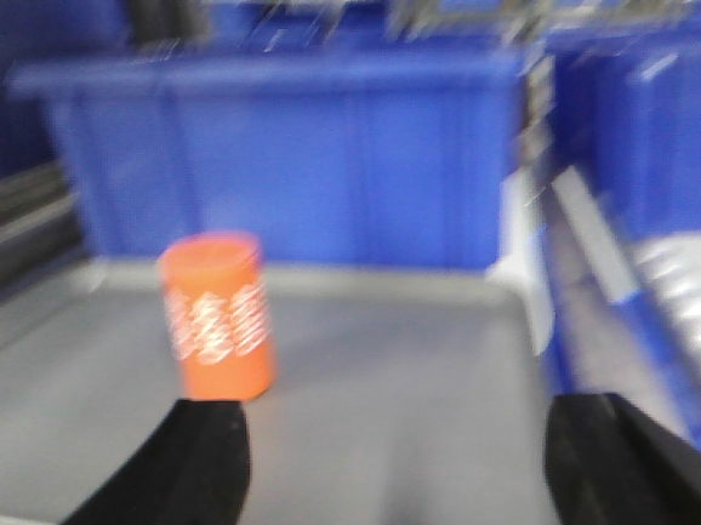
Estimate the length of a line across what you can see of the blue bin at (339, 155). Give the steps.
Actual size ≈ 33.7 cm
Endpoints: (59, 149), (515, 160)
Apparent size = √((515 - 59)² + (160 - 149)²) = 456 px
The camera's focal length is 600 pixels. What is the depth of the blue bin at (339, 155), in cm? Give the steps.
Depth = focal length · actual size / apparent size = 600 · 33.7 / 456 = 44.3 cm
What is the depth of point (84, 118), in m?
0.431
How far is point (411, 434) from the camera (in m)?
0.298
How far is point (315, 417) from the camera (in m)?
0.314
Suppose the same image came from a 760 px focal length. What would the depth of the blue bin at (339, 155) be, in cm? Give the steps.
Depth = focal length · actual size / apparent size = 760 · 33.7 / 456 = 56.2 cm
